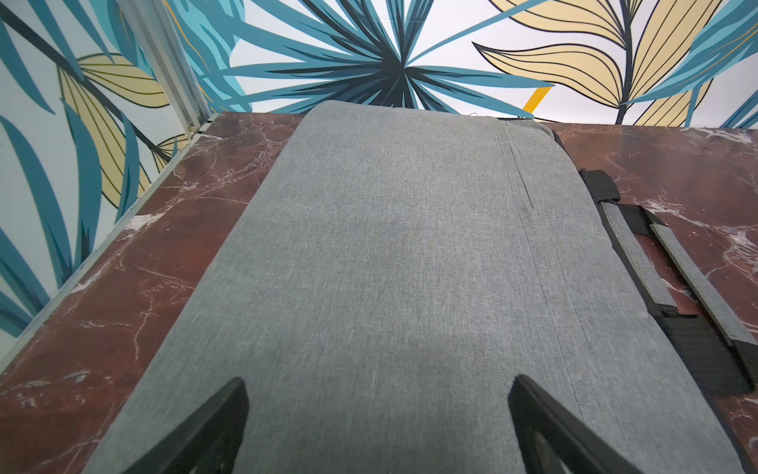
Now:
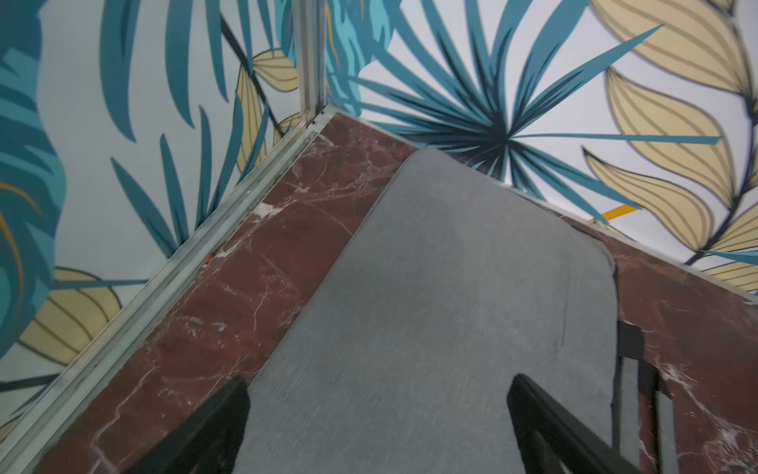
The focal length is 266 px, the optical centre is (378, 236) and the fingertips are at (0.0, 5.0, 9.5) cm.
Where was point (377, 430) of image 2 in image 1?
[325, 393]
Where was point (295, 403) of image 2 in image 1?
[183, 414]
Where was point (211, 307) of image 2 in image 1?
[63, 357]
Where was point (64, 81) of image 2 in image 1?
out of view
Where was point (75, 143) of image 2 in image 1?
out of view
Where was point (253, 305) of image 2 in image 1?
[131, 329]
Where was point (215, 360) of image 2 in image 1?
[71, 425]
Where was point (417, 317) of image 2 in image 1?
[351, 242]
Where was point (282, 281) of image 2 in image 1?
[173, 286]
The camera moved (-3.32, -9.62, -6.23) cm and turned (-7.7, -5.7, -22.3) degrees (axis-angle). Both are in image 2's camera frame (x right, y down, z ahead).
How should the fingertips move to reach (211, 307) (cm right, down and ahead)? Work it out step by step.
Match in image 1: (63, 357)
Lens distortion: small
Corrected for the turn = (63, 357) rotated by (7.7, 5.7, 22.3) degrees = (112, 201)
Disparity in y = 201 − 307 = -106 px
Pixels from centre = 201 − 236 = -35 px
Depth = (focal length × move down − pixels from centre × move ahead) / disparity = (266 × (-9.62) − (-35) × (-6.23)) / (-106) = (-2558.92 − 218.05) / (-106) = -2776.97 / (-106) = 26.2 cm
Right of the camera ≈ -16.5 cm
Down from the camera ≈ 6.6 cm
Offset = (right, down, depth) − fingertips = (-16.5, 6.6, 26.2) − (0.0, 5.0, 9.5) = (-16.5, 1.6, 16.7) cm
Between the fingers? no
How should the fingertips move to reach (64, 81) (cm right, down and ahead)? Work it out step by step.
Match in image 1: out of view, so can't triangulate
Estimated depth ≈ 17.7 cm
Right of the camera ≈ -21.0 cm
Down from the camera ≈ -9.7 cm
Offset = (right, down, depth) − fingertips = (-21.0, -9.7, 17.7) − (0.0, 5.0, 9.5) = (-21.0, -14.7, 8.2) cm
Between the fingers? no
